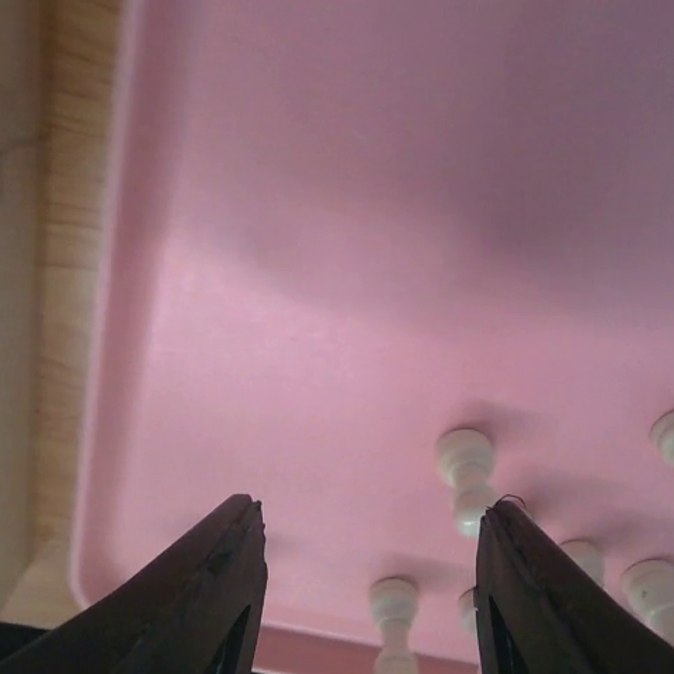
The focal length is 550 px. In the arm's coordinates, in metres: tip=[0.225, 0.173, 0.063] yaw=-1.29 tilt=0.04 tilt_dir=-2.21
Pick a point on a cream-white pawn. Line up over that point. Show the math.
Cream-white pawn: at (392, 596)
Where the gripper would land: (372, 380)
Error right in the image ≈ 0.007 m
Error up in the image ≈ -0.082 m
Image right, in the arm's axes = (cos(yaw), sin(yaw)) = (cos(-1.29), sin(-1.29)) = (0.277, -0.961)
Image up, in the arm's axes = (-sin(yaw), cos(yaw)) = (0.961, 0.277)
Move = error right × image right + error up × image up = 0.007 × (0.277, -0.961) + (-0.082) × (0.961, 0.277) = (-0.077, -0.029) m
New position = tip + move = (0.225, 0.173) + (-0.077, -0.029) = (0.148, 0.144) m
Length of the move = √((-0.077)² + (-0.029)²) = 0.082 m
Lined up before the move (within 0.02 m)? 0.082 ≥ 0.02, so no
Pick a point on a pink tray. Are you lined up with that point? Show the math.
Pink tray: at (402, 221)
Where the gripper would land: (372, 380)
Error right in the image ≈ 0.007 m
Error up in the image ≈ 0.041 m
Image right, in the arm's axes = (cos(yaw), sin(yaw)) = (cos(-1.29), sin(-1.29)) = (0.277, -0.961)
Image up, in the arm's axes = (-sin(yaw), cos(yaw)) = (0.961, 0.277)
Move = error right × image right + error up × image up = 0.007 × (0.277, -0.961) + 0.041 × (0.961, 0.277) = (0.041, 0.005) m
New position = tip + move = (0.225, 0.173) + (0.041, 0.005) = (0.266, 0.178) m
Length of the move = √(0.041² + 0.005²) = 0.041 m
Lined up (within 0.02 m)? 0.041 ≥ 0.02, so no
